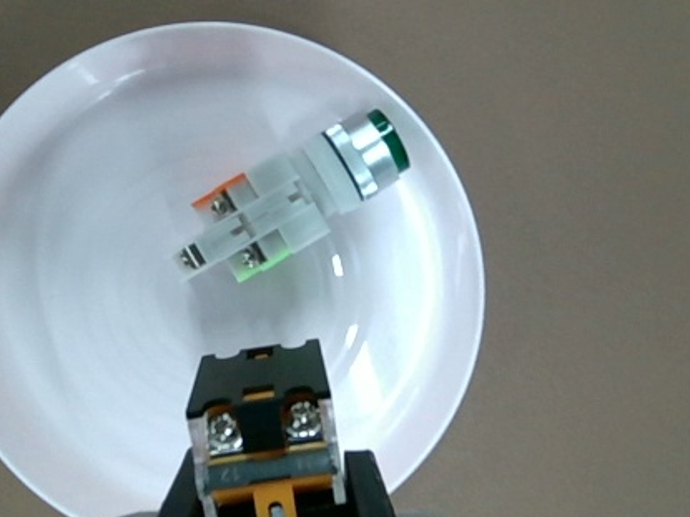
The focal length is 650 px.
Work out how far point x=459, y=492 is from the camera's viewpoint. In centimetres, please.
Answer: About 25.4cm.
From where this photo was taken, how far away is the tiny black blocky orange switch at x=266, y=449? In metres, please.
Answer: Maybe 0.125m.
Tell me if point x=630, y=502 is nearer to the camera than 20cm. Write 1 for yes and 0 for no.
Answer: 0
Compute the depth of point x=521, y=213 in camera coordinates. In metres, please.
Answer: Close to 0.243m.
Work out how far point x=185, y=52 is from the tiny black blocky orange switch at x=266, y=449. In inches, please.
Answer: About 5.6in apart.
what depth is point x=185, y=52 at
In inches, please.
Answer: Looks like 8.4in.
